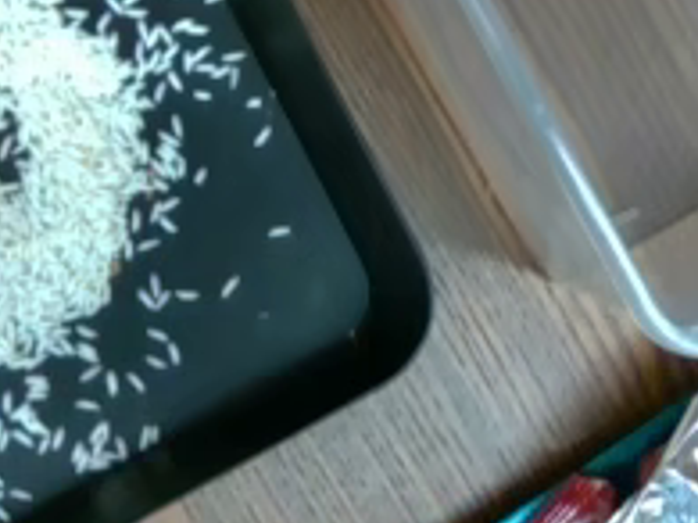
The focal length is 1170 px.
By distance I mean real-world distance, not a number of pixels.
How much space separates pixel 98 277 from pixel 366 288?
0.077m

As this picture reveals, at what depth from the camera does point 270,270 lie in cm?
34.2

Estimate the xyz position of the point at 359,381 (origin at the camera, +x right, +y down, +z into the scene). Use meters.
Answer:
(0.004, 0.034, 0.338)

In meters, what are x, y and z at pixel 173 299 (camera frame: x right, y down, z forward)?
(-0.050, 0.010, 0.338)

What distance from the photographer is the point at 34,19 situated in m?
0.330

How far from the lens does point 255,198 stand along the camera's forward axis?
0.341 metres

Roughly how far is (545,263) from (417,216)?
1.66 inches

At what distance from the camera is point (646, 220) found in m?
0.362

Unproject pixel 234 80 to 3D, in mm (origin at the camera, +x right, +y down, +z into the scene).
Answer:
(-33, -53, 339)

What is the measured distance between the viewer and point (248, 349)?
1.122 feet

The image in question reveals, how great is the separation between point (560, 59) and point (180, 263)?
131mm

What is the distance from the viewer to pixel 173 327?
0.338 meters

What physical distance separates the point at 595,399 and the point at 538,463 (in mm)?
27

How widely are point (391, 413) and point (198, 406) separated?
5.7 centimetres

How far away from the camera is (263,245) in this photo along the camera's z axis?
0.342 metres

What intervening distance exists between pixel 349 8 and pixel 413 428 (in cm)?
12.7

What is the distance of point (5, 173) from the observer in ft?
1.082

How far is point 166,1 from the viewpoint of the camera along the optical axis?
335 millimetres
